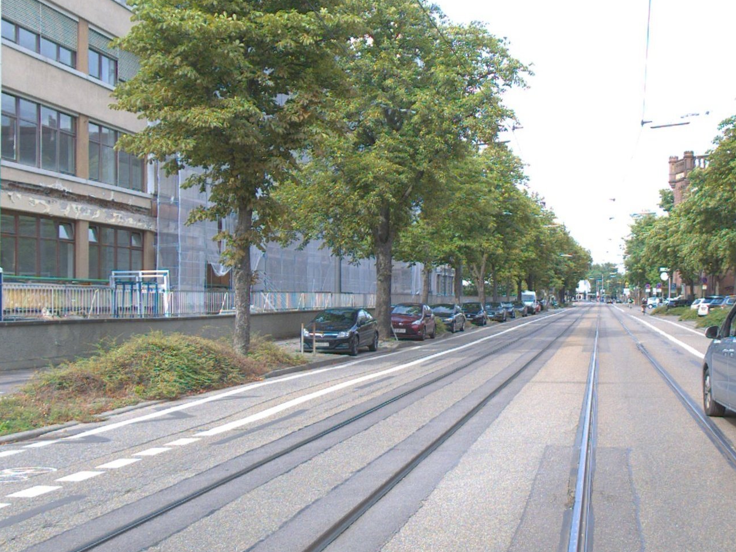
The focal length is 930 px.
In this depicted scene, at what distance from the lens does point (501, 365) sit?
859 inches

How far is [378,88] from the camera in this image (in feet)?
111

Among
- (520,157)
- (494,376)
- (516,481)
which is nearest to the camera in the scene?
(516,481)

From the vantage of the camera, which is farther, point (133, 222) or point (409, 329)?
point (133, 222)

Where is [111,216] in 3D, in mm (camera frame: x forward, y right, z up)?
(41616, -11307, 2499)

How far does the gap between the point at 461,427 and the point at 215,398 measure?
5.98 meters

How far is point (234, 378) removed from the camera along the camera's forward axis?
740 inches

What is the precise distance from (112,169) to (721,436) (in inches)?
1424

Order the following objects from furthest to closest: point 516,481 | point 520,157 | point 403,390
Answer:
point 520,157 > point 403,390 > point 516,481

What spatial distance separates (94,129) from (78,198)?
14.8 feet

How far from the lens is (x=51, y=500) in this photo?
760 centimetres

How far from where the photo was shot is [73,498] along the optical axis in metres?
7.66

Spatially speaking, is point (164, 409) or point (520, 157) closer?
point (164, 409)

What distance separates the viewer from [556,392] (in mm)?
15046

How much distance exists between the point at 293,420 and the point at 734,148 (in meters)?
30.9

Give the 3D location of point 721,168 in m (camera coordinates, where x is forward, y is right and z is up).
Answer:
(38.27, 14.90, 4.31)

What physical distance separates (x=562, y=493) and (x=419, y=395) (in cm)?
757

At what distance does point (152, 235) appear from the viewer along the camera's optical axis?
45249 millimetres

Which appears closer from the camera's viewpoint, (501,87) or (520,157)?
(501,87)

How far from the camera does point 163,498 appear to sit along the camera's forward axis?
736 cm

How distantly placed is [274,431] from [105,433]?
2.38 metres

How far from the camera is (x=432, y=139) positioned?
31.0m

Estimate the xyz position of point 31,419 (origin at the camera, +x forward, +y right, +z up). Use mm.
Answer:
(12769, -4542, -1846)
